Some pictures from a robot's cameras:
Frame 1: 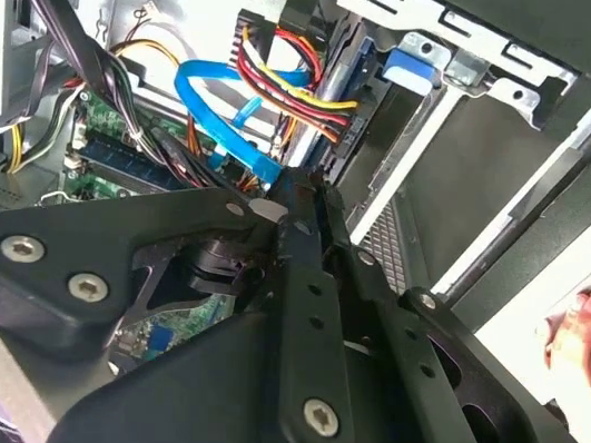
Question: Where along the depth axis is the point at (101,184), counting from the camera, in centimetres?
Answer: The point at (101,184) sits 35.5 centimetres from the camera.

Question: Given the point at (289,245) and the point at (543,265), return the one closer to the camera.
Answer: Weighing the point at (289,245) against the point at (543,265) for camera distance, the nearer is the point at (289,245).

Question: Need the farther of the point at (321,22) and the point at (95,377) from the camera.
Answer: Measured from the camera, the farther of the point at (321,22) and the point at (95,377) is the point at (321,22).

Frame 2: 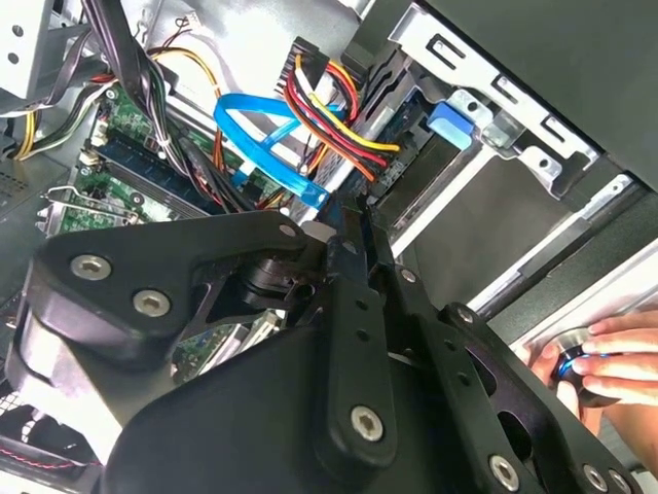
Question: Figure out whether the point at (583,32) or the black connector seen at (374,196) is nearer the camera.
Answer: Between the black connector seen at (374,196) and the point at (583,32), the one more in the foreground is the point at (583,32).

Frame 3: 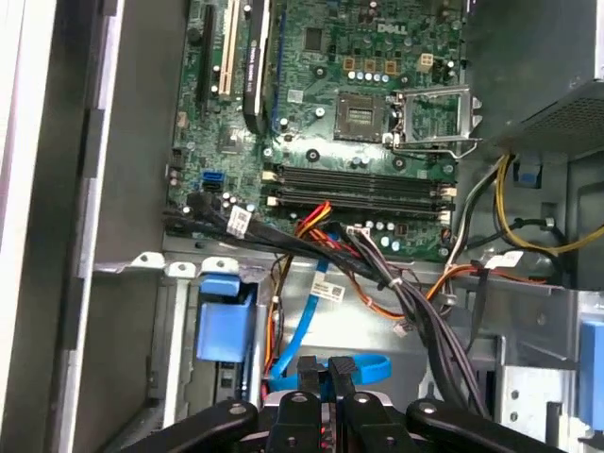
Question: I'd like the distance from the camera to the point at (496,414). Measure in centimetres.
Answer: The distance between the camera and the point at (496,414) comes out to 17.4 centimetres.

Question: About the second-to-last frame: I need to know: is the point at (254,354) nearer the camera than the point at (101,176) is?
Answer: yes

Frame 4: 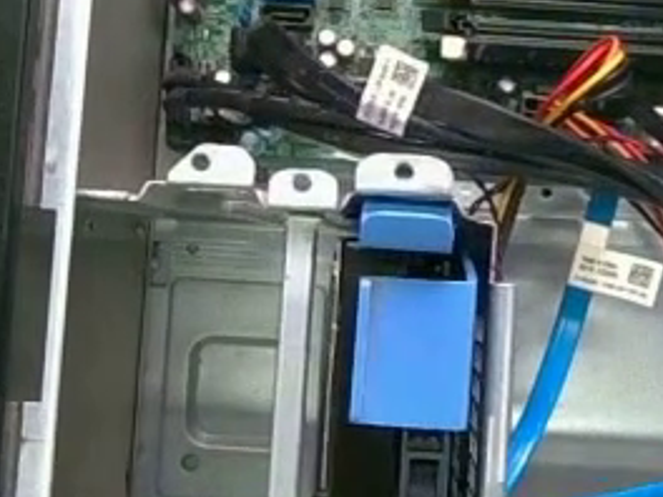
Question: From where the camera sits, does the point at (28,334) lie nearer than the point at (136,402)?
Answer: yes

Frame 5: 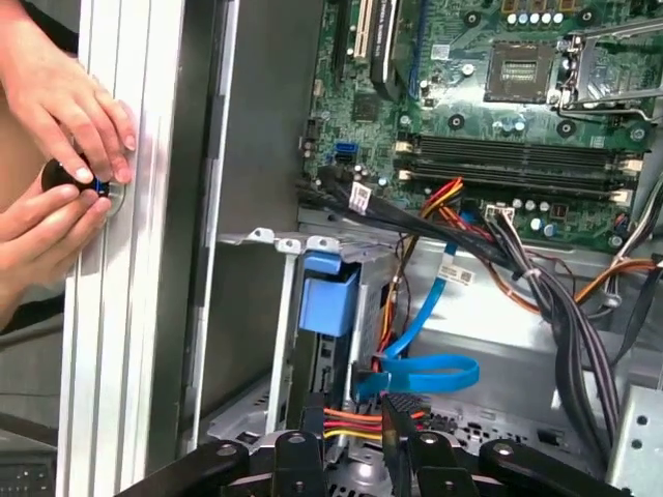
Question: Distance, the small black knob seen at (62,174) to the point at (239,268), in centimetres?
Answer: A string stretched from the small black knob seen at (62,174) to the point at (239,268) would measure 24.8 centimetres.

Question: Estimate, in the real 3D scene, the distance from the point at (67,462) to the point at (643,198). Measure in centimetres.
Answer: Between the point at (67,462) and the point at (643,198), the distance is 64.3 centimetres.

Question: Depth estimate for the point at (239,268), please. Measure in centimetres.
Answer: Relative to the camera, the point at (239,268) sits at a depth of 28.0 centimetres.

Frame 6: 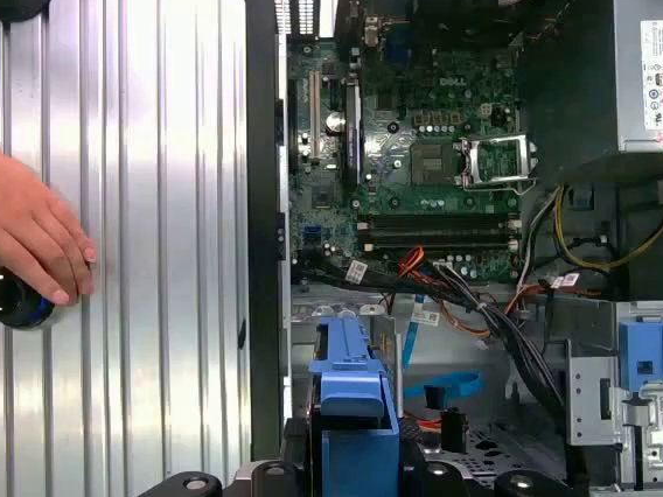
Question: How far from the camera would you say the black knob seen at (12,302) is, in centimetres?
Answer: By my estimate, the black knob seen at (12,302) is 40.5 centimetres from the camera.

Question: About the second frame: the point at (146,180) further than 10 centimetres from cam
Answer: yes

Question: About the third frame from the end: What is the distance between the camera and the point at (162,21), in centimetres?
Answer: The distance between the lens and the point at (162,21) is 31.0 centimetres.

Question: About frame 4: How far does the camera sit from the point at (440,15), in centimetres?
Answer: In camera coordinates, the point at (440,15) has a depth of 29.7 centimetres.

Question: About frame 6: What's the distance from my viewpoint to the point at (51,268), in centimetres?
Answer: Along the camera's viewing axis, the point at (51,268) is 42.0 centimetres out.

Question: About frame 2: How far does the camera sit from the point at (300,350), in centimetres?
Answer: The point at (300,350) is at a depth of 7.9 centimetres.

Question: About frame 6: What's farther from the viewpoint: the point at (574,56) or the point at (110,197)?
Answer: Of the point at (574,56) and the point at (110,197), the one with the larger depth is the point at (110,197).

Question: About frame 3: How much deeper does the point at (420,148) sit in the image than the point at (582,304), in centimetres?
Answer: The distance from the camera to the point at (420,148) exceeds that to the point at (582,304) by 14.9 centimetres.

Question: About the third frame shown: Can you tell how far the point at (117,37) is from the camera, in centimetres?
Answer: Along the camera's viewing axis, the point at (117,37) is 17.0 centimetres out.

